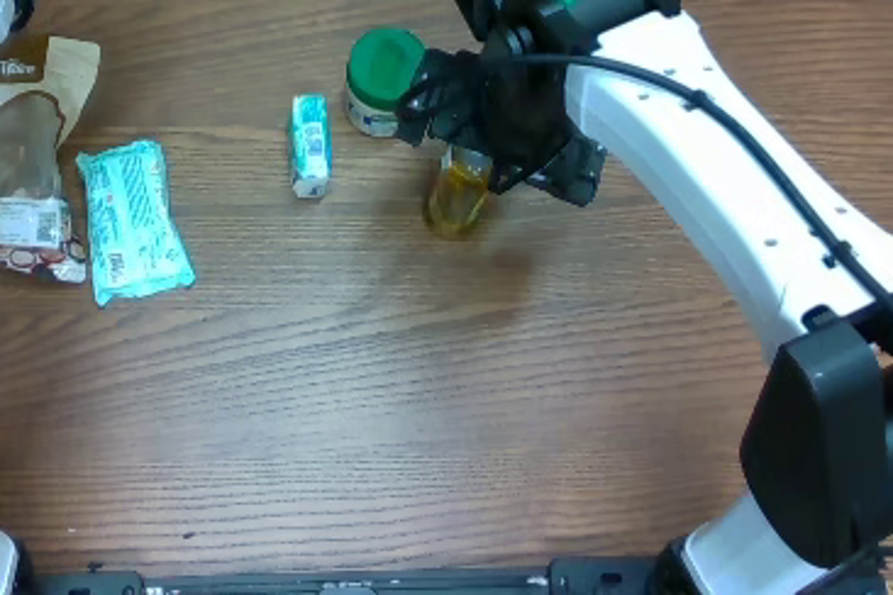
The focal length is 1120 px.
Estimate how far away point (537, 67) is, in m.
0.577
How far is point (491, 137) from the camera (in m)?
0.720
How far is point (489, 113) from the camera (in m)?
0.700
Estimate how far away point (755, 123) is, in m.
0.503
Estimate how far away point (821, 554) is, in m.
0.472
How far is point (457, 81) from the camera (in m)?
0.746
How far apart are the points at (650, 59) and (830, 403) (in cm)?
18.1
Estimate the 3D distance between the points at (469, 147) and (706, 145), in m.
0.244
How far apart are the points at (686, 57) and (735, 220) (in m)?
0.092
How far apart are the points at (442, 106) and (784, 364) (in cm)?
33.9
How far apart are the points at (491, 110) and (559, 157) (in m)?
0.071
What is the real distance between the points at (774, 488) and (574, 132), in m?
0.298
